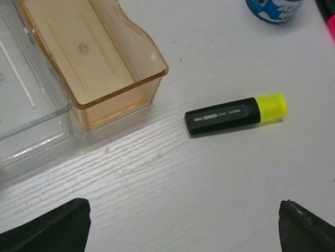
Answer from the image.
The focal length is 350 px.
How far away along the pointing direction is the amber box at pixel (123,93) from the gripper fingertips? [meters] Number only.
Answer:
0.135
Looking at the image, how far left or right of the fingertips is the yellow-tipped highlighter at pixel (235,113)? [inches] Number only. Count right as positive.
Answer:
1.7
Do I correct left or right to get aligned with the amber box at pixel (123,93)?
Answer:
left
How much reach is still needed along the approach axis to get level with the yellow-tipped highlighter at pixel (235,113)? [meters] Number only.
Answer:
0.177
